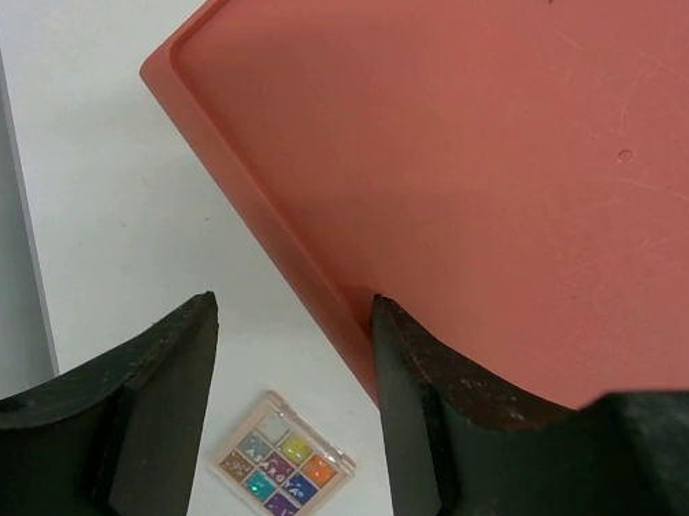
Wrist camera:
Ranking point (240, 110) and point (352, 423) by depth, the farther comes out as point (352, 423).
Depth comparison of point (621, 129) and point (230, 434): the farther is point (230, 434).
Point (240, 110) lies at a distance from the multicoloured palette at (282, 463) of about 25.9 centimeters.
The distance of point (407, 383) from point (365, 407) is about 24.2 centimeters.
Of point (365, 407) and point (407, 383), the more remote from the camera is point (365, 407).
